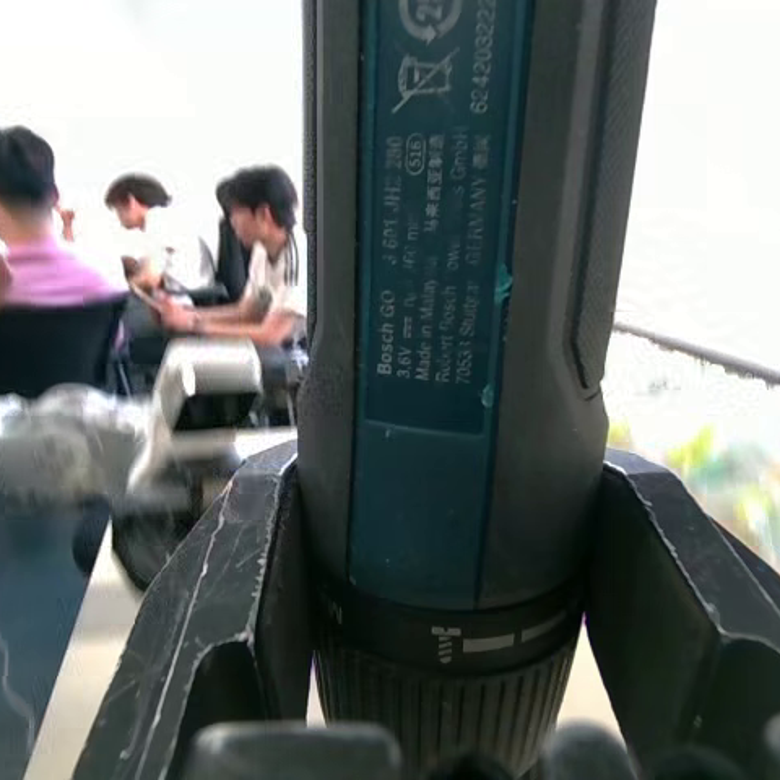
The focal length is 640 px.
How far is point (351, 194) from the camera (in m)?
0.062
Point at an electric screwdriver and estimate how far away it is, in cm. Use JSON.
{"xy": [465, 244], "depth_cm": 5.9}
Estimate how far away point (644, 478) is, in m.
0.072
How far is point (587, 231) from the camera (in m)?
0.061
